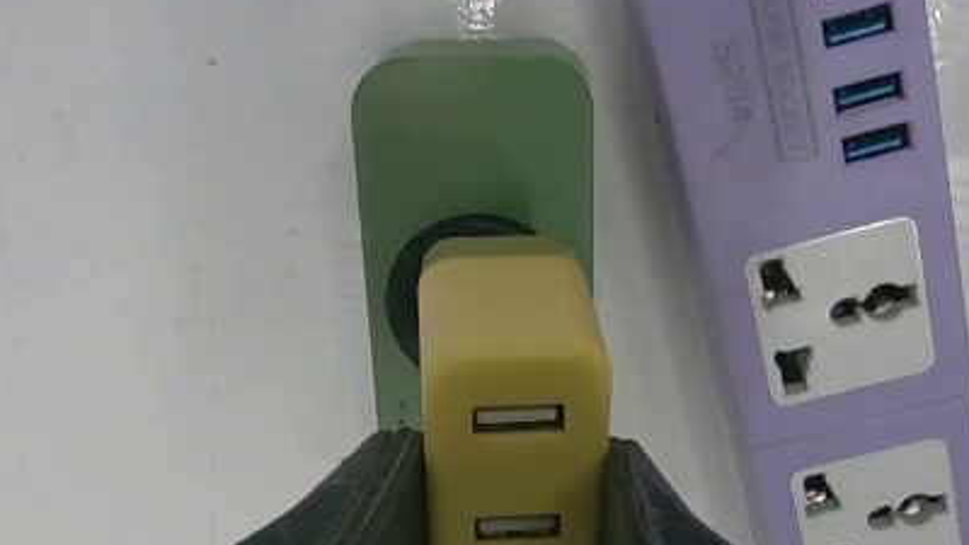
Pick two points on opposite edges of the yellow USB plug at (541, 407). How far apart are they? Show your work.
Real size ≈ 2.5 cm
Edge pixels: (425, 411), (609, 405)
Size in the image = √((609 − 425)² + (411 − 405)²) = 184 px
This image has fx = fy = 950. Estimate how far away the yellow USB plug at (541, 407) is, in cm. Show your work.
Distance = focal length × real size / size in the image = 950 × 2.5 / 184 = 12.9 cm
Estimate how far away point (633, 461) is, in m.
0.130
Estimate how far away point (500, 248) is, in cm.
15.4
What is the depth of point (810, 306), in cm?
18.7
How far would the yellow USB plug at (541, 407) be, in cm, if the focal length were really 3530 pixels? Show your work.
Distance = focal length × real size / size in the image = 3530 × 2.5 / 184 = 48.0 cm
